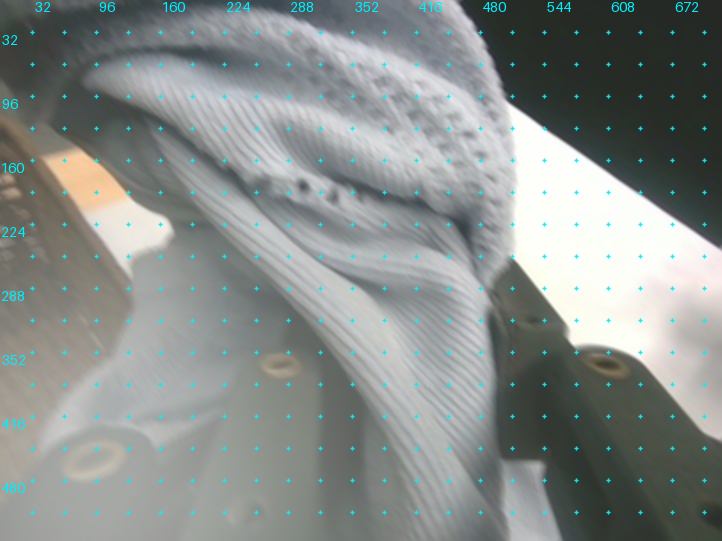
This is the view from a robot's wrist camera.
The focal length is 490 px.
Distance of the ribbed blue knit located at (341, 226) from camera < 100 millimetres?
yes

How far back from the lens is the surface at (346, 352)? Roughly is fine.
Roughly 72 millimetres from the viewpoint.

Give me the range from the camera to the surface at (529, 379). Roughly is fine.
About 79 millimetres.

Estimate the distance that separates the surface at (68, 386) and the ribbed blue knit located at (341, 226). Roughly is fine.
Close to 276 millimetres.

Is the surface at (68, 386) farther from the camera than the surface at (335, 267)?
yes

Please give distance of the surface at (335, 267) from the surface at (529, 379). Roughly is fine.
Somewhere around 36 millimetres.

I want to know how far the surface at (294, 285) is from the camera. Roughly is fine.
Depth: 75 millimetres.

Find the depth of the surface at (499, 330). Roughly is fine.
It's 82 millimetres away.

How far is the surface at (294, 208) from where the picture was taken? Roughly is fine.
That's 78 millimetres.

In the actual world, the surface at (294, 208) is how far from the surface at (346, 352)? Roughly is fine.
Best guess: 24 millimetres.

